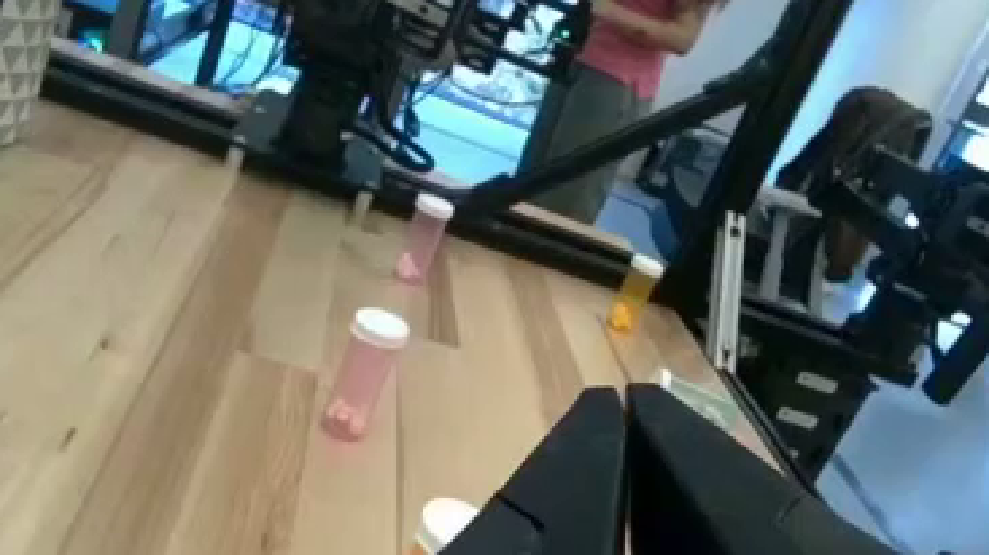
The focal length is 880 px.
Give the distance from the end effector fingertips to the white cap near (378,327).
A: 0.206 meters
B: 0.703 meters
C: 0.311 meters
D: 0.467 meters

C

